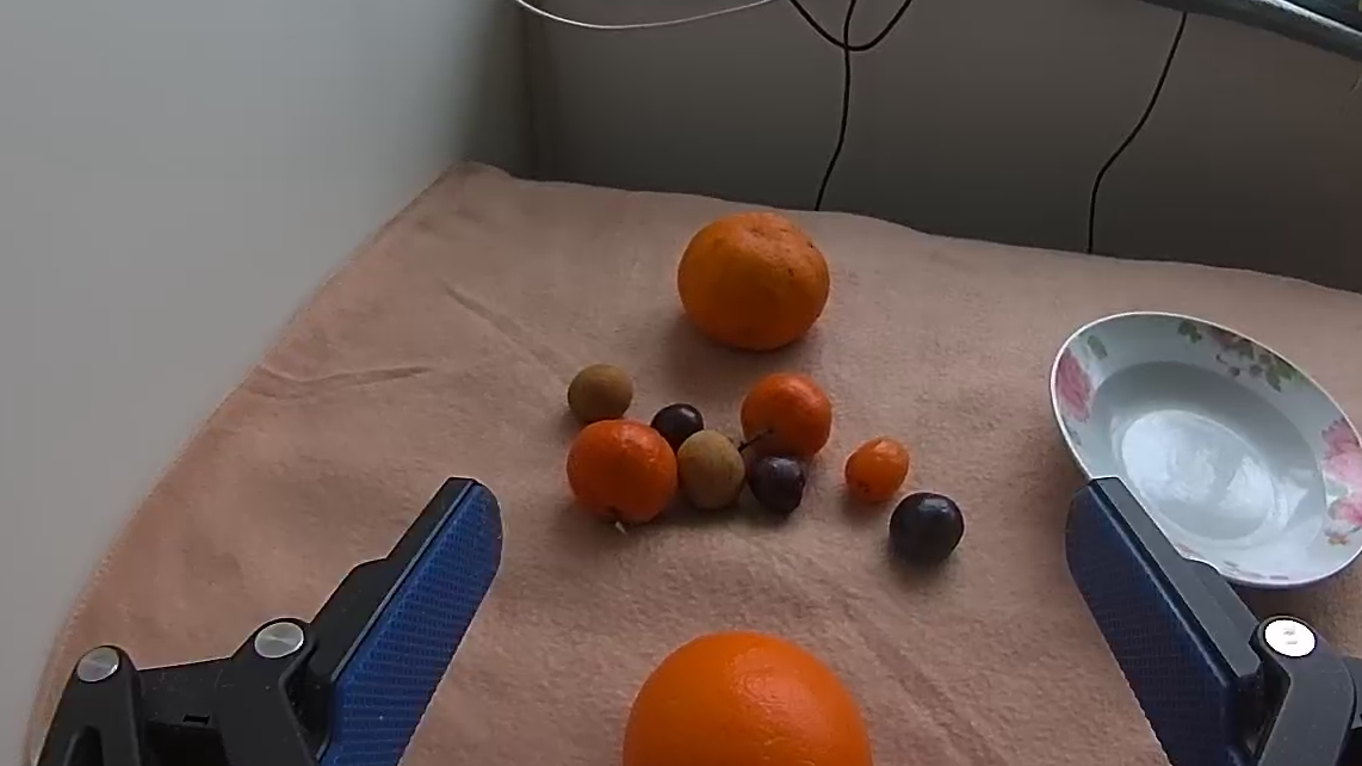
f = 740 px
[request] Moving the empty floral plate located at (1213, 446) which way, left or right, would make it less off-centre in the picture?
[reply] left
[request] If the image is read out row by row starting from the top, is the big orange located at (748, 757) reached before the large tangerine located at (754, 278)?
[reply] no
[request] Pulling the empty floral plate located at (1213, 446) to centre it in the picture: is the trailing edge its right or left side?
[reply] right
